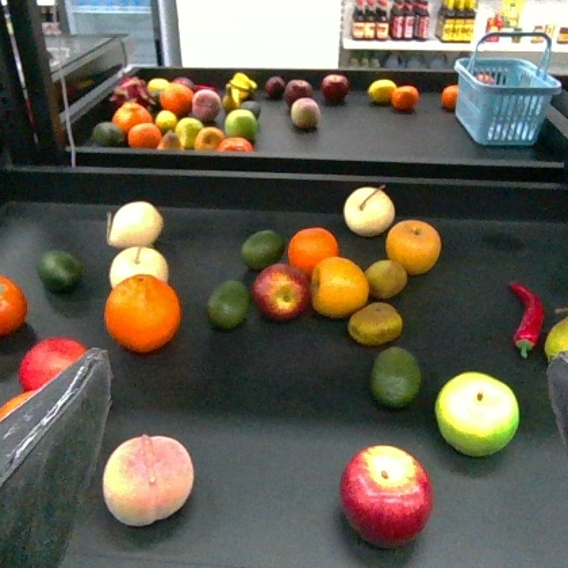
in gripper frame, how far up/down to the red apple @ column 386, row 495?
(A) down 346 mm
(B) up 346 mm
(A) down 346 mm
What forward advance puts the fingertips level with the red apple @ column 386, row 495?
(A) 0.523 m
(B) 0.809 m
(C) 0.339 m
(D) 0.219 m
(D) 0.219 m
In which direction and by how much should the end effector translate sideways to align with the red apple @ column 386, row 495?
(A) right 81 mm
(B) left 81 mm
(A) right 81 mm
